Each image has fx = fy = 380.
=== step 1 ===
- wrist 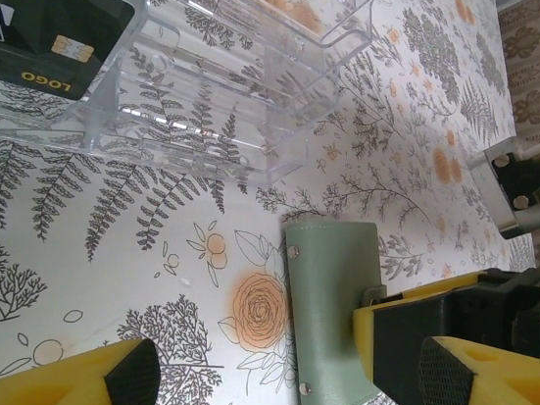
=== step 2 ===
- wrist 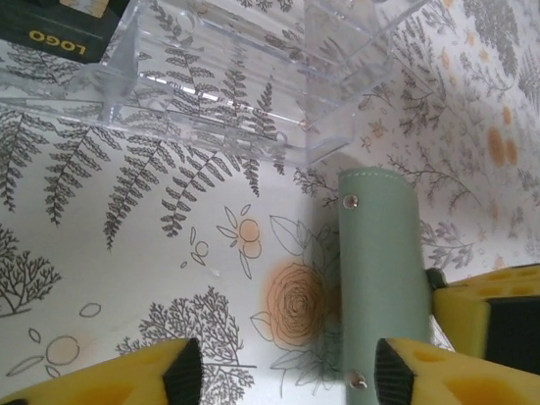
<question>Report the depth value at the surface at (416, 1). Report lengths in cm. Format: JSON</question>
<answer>{"result_cm": 29.6}</answer>
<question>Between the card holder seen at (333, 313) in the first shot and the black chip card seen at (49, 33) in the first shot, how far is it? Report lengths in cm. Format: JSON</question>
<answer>{"result_cm": 17.7}</answer>
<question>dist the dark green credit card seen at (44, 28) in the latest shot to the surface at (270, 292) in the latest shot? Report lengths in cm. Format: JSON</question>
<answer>{"result_cm": 12.6}</answer>
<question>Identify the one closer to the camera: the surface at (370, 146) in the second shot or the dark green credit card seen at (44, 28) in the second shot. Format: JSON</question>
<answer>{"result": "dark green credit card seen at (44, 28) in the second shot"}</answer>
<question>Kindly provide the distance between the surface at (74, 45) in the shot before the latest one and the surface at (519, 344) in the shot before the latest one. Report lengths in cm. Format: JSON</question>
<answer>{"result_cm": 18.3}</answer>
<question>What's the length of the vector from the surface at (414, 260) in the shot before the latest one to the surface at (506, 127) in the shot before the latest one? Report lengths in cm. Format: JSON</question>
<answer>{"result_cm": 44.1}</answer>
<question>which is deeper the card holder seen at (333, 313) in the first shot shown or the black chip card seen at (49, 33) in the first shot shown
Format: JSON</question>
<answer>{"result": "card holder"}</answer>
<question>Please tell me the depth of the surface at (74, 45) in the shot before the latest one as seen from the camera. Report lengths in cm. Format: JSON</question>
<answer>{"result_cm": 12.7}</answer>
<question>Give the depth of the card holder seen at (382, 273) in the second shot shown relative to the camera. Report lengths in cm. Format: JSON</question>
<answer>{"result_cm": 16.3}</answer>
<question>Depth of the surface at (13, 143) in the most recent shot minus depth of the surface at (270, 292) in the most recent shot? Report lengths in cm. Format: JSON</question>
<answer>{"result_cm": -5.1}</answer>
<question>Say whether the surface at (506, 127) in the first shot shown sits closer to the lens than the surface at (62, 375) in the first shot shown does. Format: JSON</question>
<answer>{"result": false}</answer>
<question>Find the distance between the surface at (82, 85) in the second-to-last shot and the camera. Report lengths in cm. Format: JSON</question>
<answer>{"result_cm": 14.5}</answer>
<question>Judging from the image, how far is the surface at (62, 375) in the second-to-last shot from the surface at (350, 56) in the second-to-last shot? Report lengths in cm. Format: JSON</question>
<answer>{"result_cm": 29.9}</answer>
